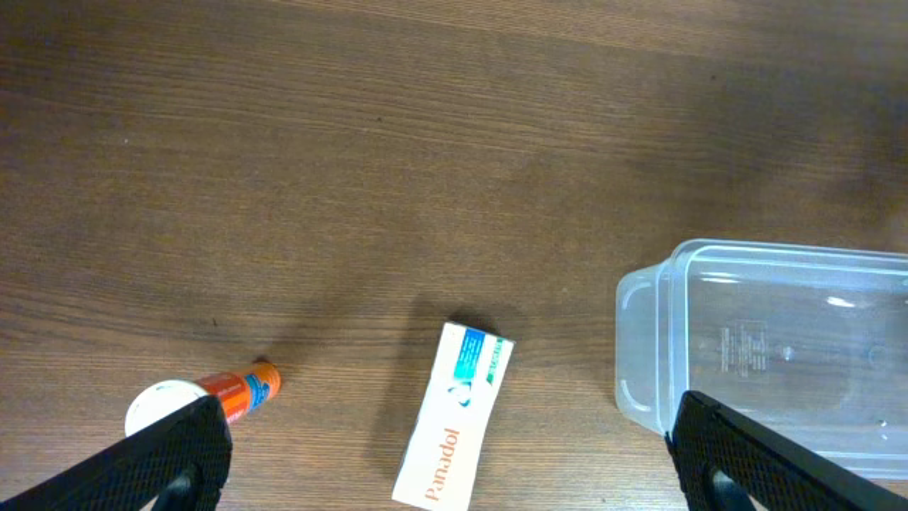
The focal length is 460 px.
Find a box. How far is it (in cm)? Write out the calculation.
Pixel: (433, 487)
Edge pixels: (420, 410), (484, 430)
Apparent span = √((484 − 420)² + (430 − 410)²) = 67 px
True span ≈ 4.5 cm
Depth = focal length × true span ÷ apparent span = 460 × 4.5 ÷ 67 = 30.9 cm
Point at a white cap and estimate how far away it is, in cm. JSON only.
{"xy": [168, 395], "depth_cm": 19.1}
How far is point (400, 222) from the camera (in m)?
0.354
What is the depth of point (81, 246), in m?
0.323
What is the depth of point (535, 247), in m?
0.364
